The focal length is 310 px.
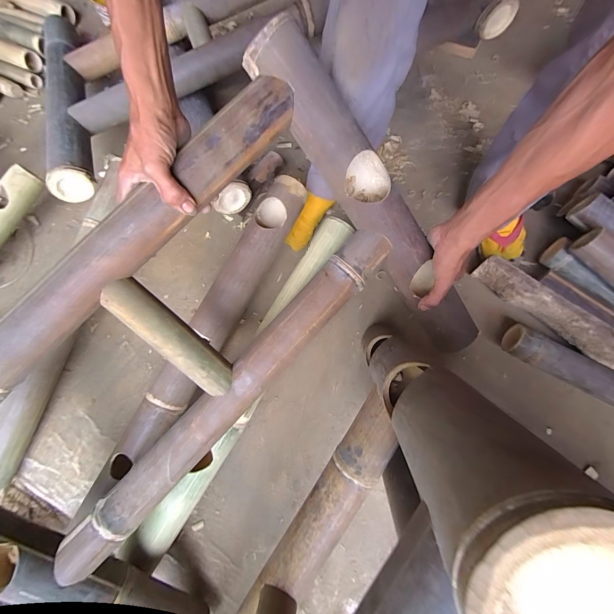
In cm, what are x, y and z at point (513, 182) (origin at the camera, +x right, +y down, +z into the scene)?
(20.7, -12.5, 30.9)

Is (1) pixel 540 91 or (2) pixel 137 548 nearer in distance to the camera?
(1) pixel 540 91

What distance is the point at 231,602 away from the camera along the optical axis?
48.6 cm

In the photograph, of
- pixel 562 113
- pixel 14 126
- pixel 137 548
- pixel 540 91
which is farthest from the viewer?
pixel 14 126

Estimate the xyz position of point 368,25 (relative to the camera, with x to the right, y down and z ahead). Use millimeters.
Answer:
(64, -294, 322)

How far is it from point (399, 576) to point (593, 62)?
0.380m

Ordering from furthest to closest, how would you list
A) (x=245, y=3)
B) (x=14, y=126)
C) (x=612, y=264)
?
(x=14, y=126)
(x=245, y=3)
(x=612, y=264)

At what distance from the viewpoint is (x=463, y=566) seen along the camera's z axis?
0.114 m

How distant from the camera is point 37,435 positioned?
0.560 metres

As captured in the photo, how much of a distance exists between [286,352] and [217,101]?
2.240 feet

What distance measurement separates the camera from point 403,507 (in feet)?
1.033

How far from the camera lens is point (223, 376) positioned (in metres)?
0.393

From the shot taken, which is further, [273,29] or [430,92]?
[430,92]

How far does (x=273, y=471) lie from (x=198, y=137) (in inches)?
20.28

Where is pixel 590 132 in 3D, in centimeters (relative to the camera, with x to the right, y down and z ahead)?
(22.6, -13.9, 24.6)

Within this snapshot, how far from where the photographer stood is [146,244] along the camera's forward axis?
0.330 meters

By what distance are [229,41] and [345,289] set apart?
52.7 centimetres

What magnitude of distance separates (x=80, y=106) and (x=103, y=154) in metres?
0.116

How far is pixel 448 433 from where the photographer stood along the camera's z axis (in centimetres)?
17.4

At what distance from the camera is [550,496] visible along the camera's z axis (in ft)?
0.352

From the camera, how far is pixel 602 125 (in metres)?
0.238

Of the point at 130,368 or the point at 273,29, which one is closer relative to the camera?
the point at 273,29

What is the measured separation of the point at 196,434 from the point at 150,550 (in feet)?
0.765
